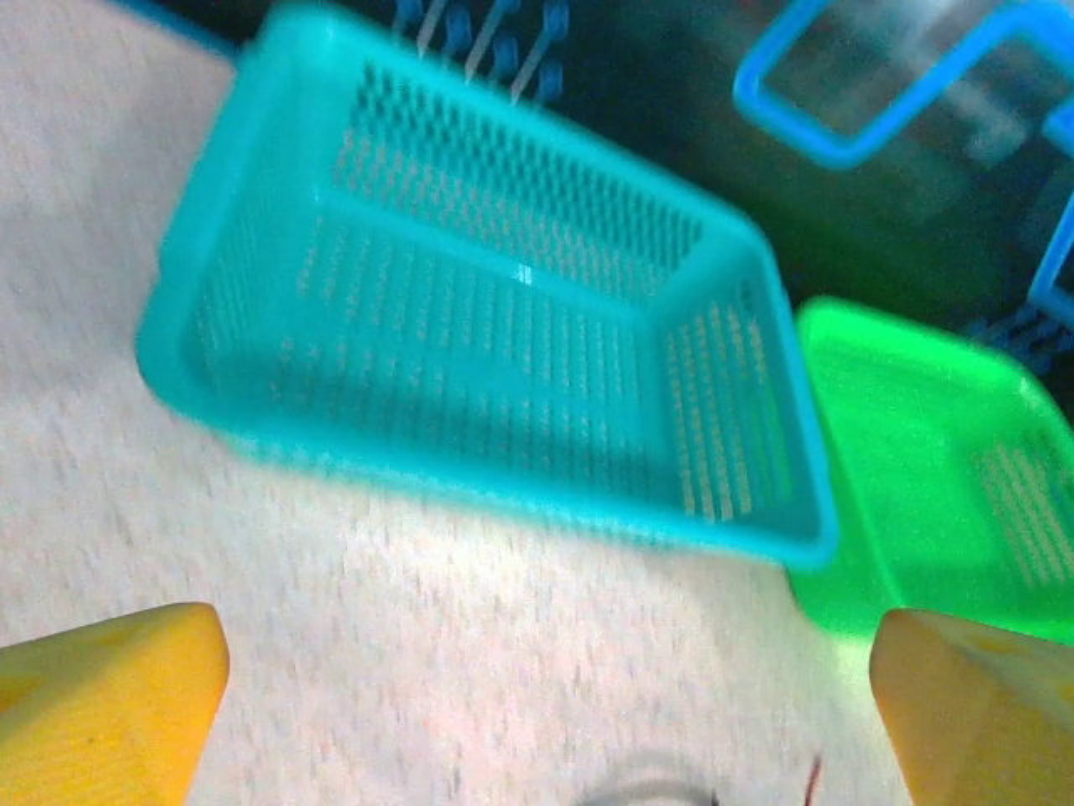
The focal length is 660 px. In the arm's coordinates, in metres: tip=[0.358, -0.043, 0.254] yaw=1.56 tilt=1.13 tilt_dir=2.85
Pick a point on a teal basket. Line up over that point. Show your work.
Teal basket: at (427, 289)
Spot straight below the gripper: (249, 759)
Gap right in the image: about 0.044 m
Gap up in the image: about 0.277 m
Image right, in the arm's axes = (cos(yaw), sin(yaw)) = (cos(1.56), sin(1.56)) = (0.011, 1.000)
Image up, in the arm's axes = (-sin(yaw), cos(yaw)) = (-1.000, 0.011)
Move = gap right * image right + gap up * image up = 0.044 * (0.011, 1.000) + 0.277 * (-1.000, 0.011) = (-0.277, 0.047) m
New position = tip + move = (0.358, -0.043) + (-0.277, 0.047) = (0.081, 0.004) m
Distance to move = sqrt((-0.277)^2 + 0.047^2) = 0.281 m
Already lined up (within 0.02 m)? 0.281 >= 0.02, so no
